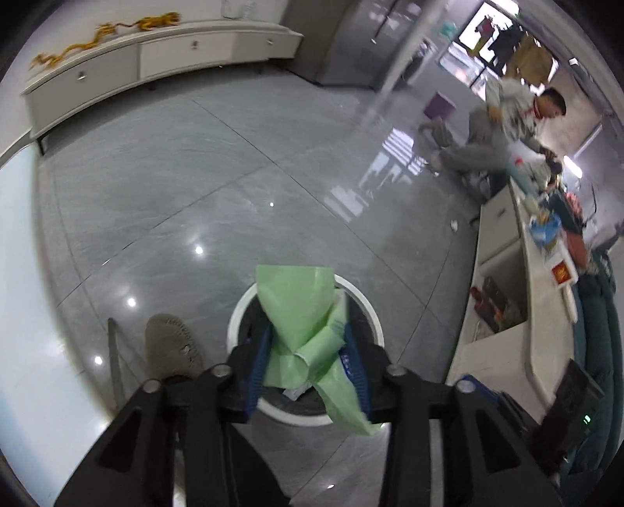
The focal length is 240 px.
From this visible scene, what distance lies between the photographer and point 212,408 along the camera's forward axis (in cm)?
6.3

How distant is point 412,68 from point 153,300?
3472 millimetres

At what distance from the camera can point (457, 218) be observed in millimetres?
1226

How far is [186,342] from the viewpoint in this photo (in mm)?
452

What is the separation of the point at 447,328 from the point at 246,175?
957 millimetres

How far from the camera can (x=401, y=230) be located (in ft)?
3.13

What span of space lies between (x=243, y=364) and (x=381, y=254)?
0.81 metres

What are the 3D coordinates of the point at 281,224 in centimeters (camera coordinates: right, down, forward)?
(-8.7, -12.3, 75.1)

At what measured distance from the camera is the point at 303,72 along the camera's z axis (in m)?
1.42

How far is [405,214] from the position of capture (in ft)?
3.34

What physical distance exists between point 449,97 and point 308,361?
397.7cm

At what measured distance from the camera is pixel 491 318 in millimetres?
705

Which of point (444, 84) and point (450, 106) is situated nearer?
point (450, 106)

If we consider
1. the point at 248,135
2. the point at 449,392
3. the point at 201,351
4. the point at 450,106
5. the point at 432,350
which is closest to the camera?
the point at 449,392

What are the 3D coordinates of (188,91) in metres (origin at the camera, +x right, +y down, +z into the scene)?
(-0.683, -0.971, 0.969)

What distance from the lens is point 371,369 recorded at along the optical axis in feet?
0.29

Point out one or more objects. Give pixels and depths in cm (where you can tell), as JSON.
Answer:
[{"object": "shoe", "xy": [172, 347], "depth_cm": 41.9}, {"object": "crumpled green paper", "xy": [300, 324], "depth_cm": 11.3}, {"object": "low white cabinet", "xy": [156, 58]}, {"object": "person", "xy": [507, 117]}, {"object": "cluttered counter", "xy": [546, 312]}, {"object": "round white trash bin", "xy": [238, 312], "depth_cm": 32.1}]

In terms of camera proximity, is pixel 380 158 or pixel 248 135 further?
pixel 380 158
